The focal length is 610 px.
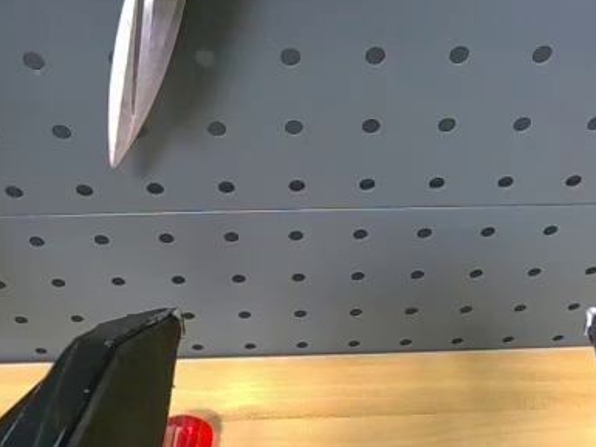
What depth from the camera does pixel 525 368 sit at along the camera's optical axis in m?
0.29

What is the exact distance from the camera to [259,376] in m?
0.30

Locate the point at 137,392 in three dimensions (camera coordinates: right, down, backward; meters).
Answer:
(-0.022, 0.023, -0.082)

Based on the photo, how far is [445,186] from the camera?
0.23 m

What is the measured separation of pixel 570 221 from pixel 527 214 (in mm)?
19

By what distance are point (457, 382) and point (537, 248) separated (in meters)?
0.08

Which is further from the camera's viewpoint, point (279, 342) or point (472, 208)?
point (279, 342)

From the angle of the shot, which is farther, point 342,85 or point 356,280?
point 356,280

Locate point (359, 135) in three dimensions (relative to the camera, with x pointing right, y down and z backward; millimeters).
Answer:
(22, -31, -218)

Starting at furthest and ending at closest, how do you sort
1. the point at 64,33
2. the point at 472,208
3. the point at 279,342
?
the point at 279,342 → the point at 472,208 → the point at 64,33

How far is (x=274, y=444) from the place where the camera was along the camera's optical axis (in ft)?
0.88

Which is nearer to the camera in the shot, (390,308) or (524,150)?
(524,150)

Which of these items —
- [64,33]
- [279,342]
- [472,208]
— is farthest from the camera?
[279,342]

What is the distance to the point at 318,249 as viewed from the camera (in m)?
0.26

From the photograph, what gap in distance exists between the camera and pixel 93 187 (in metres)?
0.23

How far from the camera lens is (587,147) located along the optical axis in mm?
221

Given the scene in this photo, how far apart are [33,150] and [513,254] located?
19.2 cm

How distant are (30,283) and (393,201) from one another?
0.532 feet

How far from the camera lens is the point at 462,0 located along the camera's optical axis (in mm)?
182

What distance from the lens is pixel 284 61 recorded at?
195 millimetres

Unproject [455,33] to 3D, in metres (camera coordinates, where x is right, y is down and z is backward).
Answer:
(0.049, -0.059, -0.190)

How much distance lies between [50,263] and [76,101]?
0.290 ft

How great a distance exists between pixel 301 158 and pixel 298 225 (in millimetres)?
33
